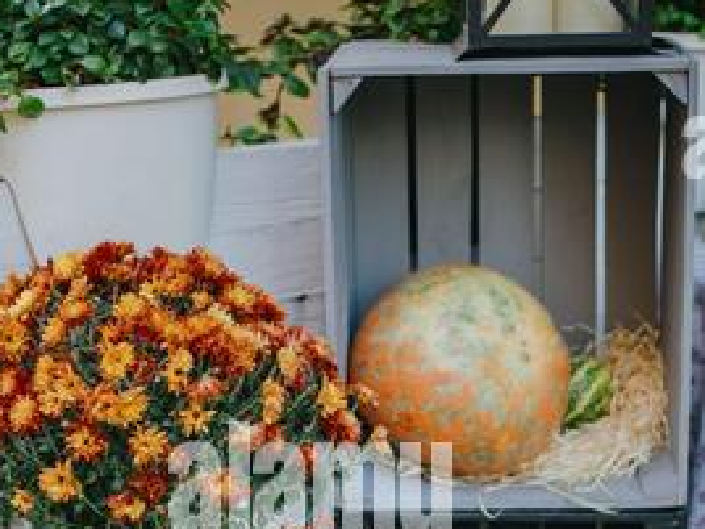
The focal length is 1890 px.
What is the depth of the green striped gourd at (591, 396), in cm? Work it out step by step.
Edge pixels: (588, 353), (577, 428)
Real size ≈ 13.3 cm
Apparent size = √((588 − 577)² + (428 − 353)²) = 76 px
Distance = focal length × real size ÷ apparent size = 1890 × 13.3 ÷ 76 = 330.8 cm
